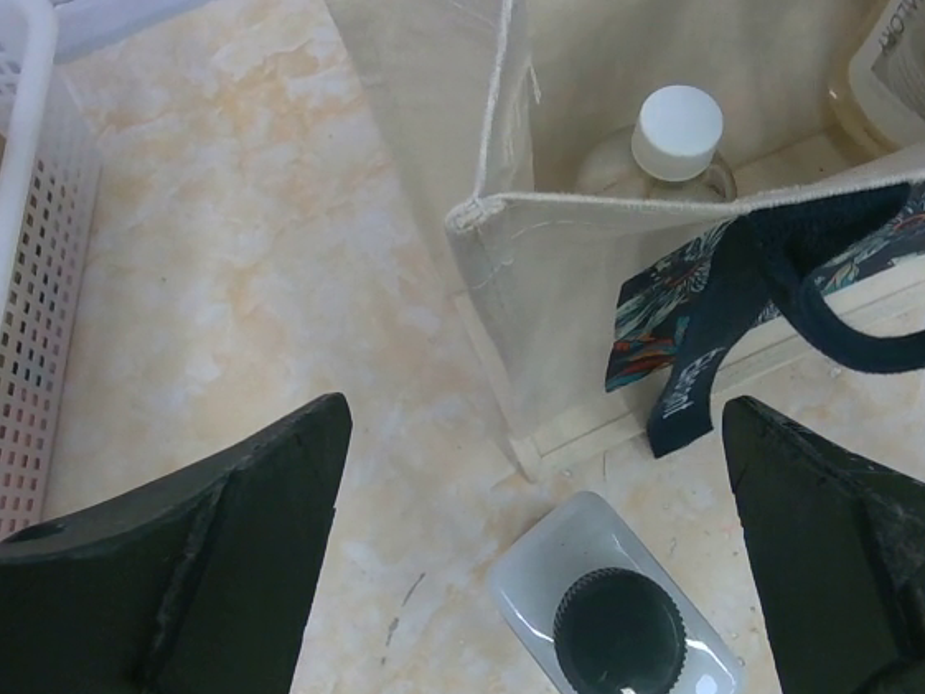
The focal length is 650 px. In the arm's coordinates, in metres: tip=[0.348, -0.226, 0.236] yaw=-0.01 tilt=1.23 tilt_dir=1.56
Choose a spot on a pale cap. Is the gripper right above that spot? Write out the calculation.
Pale cap: pixel (676, 135)
Going straight down, the gripper lands at: (548, 506)
Offset right in the picture: about 0.048 m
Offset up in the picture: about 0.109 m
Picture right, in the arm's axes = (cos(yaw), sin(yaw)) = (cos(-0.01), sin(-0.01)) = (1.000, -0.010)
Picture up, in the arm's axes = (-sin(yaw), cos(yaw)) = (0.010, 1.000)
Move = offset right * picture right + offset up * picture up = 0.048 * (1.000, -0.010) + 0.109 * (0.010, 1.000) = (0.049, 0.109) m
Target = tip + move = (0.348, -0.226) + (0.049, 0.109) = (0.397, -0.117) m
Length of the move = sqrt(0.049^2 + 0.109^2) = 0.120 m
Lined up (within 0.02 m)? 0.120 >= 0.02, so no
